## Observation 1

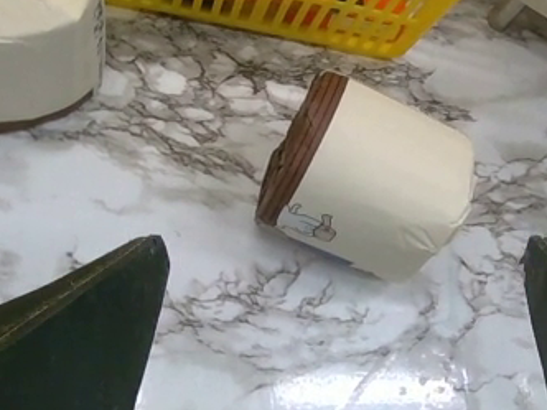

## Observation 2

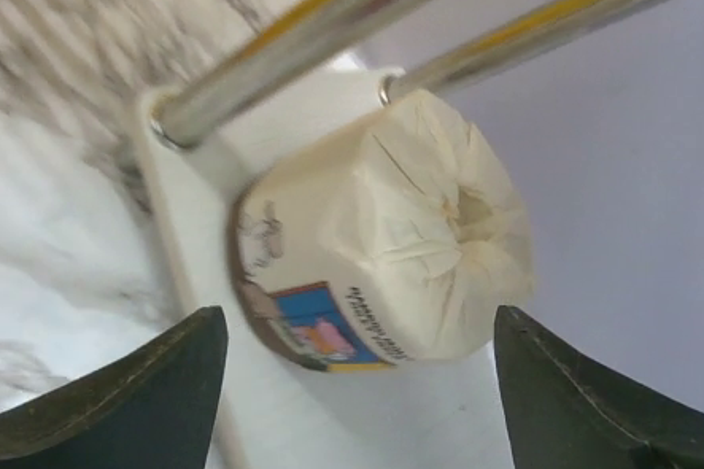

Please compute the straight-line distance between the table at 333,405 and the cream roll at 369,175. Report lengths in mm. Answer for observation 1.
Roughly 156 mm.

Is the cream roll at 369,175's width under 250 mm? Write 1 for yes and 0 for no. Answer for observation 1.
1

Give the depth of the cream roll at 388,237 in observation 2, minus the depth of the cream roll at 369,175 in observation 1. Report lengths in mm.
-128 mm.

